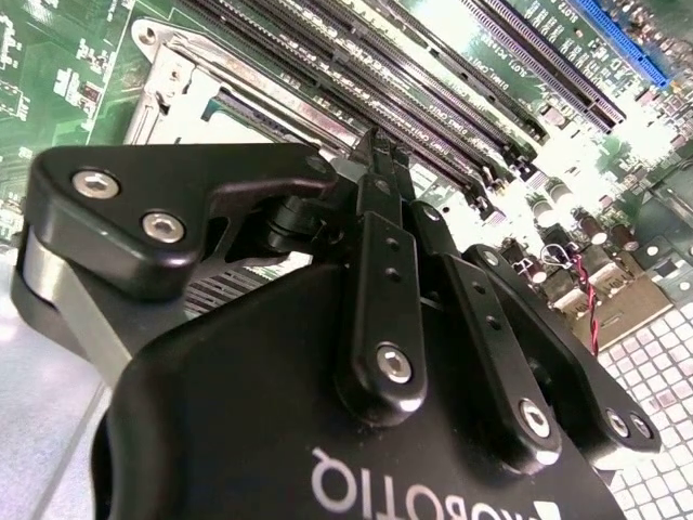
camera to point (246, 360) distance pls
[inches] 2.6 inches
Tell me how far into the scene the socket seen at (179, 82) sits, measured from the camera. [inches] 5.6 inches
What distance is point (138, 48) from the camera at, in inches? 5.5 inches
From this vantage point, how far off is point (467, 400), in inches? 3.2 inches
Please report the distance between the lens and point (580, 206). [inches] 7.1 inches
